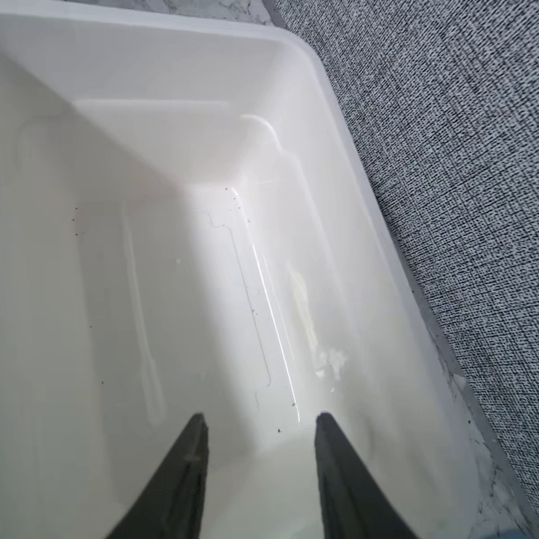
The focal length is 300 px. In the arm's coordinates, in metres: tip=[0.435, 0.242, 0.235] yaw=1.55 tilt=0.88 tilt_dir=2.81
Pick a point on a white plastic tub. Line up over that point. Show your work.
White plastic tub: pixel (161, 268)
Where the gripper would land: (179, 396)
Offset right in the picture ≈ -0.029 m
Offset up in the picture ≈ 0.117 m
Picture right, in the arm's axes = (cos(yaw), sin(yaw)) = (cos(1.55), sin(1.55)) = (0.021, 1.000)
Picture up, in the arm's axes = (-sin(yaw), cos(yaw)) = (-1.000, 0.021)
Move = offset right × picture right + offset up × picture up = -0.029 × (0.021, 1.000) + 0.117 × (-1.000, 0.021) = (-0.118, -0.027) m
Target = tip + move = (0.435, 0.242) + (-0.118, -0.027) = (0.317, 0.215) m
Length of the move = √((-0.118)² + (-0.027)²) = 0.121 m
Lined up to begin with (within 0.02 m)? 0.121 ≥ 0.02, so no
